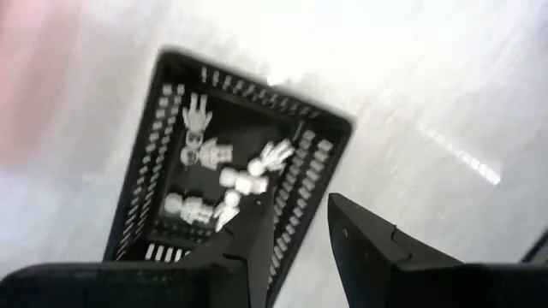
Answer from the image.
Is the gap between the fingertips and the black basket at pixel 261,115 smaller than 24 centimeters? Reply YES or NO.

YES

